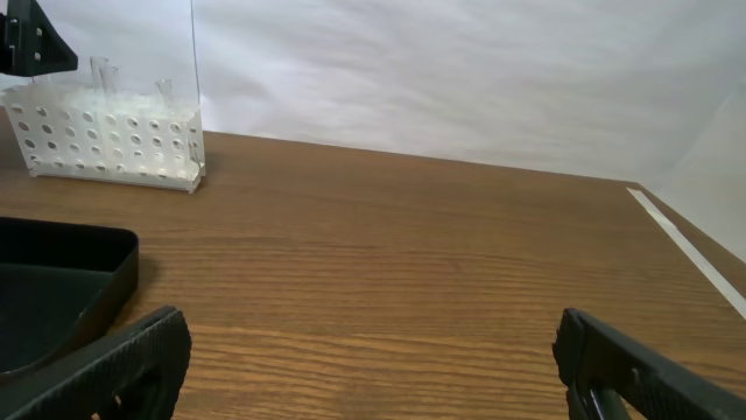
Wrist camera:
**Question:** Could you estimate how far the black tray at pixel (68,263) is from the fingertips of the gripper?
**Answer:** 34.1 cm

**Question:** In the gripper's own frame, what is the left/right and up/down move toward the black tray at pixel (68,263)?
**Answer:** left 26.1 cm / down 11.6 cm

